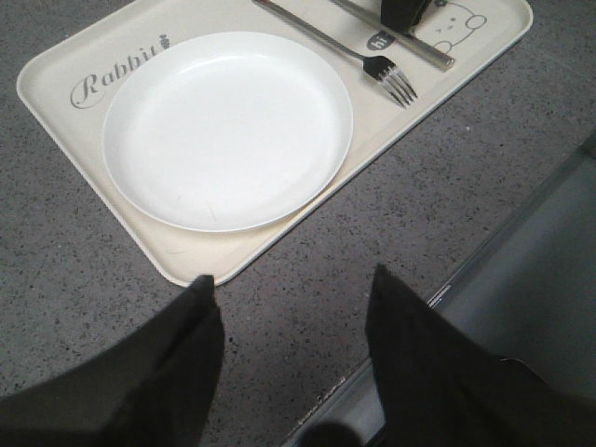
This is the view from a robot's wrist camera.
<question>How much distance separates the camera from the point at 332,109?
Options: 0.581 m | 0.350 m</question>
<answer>0.350 m</answer>
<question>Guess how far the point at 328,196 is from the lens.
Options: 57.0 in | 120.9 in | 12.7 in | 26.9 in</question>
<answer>12.7 in</answer>
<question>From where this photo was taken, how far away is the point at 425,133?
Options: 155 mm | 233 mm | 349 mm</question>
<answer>349 mm</answer>
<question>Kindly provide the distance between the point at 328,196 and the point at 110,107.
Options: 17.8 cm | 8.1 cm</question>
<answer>17.8 cm</answer>
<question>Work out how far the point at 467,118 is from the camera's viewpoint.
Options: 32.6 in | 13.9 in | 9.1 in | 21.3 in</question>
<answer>13.9 in</answer>
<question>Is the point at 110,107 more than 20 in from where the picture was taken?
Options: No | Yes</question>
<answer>No</answer>
